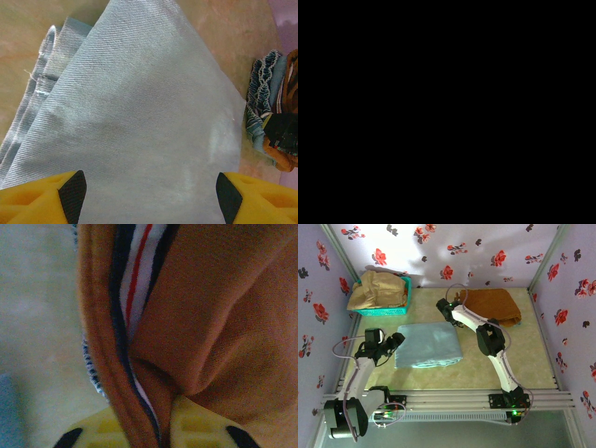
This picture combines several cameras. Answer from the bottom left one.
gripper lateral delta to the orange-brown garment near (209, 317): 1 in right
